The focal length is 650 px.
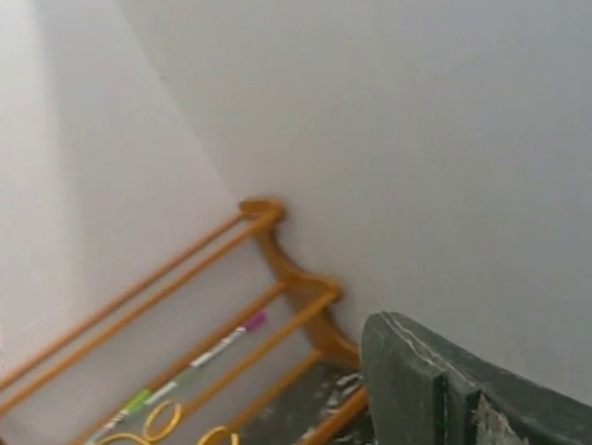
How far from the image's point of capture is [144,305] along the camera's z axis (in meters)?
0.907

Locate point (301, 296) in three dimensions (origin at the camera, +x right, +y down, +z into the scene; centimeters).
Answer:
(0.7, 11.4, 98.6)

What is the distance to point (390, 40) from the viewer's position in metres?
0.639

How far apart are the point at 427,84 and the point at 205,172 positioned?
43.2 cm

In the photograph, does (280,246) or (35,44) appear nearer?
(35,44)

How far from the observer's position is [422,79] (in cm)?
64.1

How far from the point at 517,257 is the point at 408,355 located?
0.595 metres

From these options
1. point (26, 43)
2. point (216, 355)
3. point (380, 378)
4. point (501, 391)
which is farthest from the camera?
point (216, 355)

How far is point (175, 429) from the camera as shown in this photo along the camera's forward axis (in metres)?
0.900

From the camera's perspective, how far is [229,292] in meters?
0.998

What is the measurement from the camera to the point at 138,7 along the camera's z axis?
88.8cm

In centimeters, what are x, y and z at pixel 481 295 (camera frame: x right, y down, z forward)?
(20.5, 8.2, 74.6)

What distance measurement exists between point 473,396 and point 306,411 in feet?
2.918

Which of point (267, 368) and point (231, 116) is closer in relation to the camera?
point (231, 116)

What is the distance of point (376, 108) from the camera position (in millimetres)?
702

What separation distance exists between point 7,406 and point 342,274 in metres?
0.488

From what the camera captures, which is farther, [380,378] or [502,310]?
[502,310]

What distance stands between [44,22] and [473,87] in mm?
566

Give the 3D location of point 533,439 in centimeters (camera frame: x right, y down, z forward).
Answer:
(2.8, 2.6, 7.9)

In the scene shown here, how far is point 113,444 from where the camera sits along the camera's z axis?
833 mm

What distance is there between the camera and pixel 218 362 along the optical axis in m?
0.909

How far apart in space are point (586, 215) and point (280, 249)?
1.605 feet

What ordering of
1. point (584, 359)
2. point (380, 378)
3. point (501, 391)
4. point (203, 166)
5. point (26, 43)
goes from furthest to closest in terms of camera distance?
point (203, 166), point (26, 43), point (584, 359), point (380, 378), point (501, 391)
